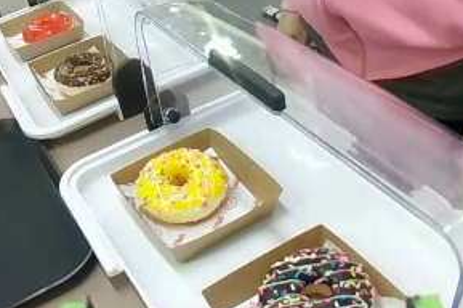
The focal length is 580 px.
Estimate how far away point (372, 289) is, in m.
0.441
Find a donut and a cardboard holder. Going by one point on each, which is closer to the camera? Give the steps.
Donut: at (314, 292), depth ~ 44.7 cm
Cardboard holder: at (265, 188), depth ~ 57.1 cm
Comparison: 44.7 < 57.1
Closer to the camera: donut
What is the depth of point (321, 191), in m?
0.579
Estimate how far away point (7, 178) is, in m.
0.722
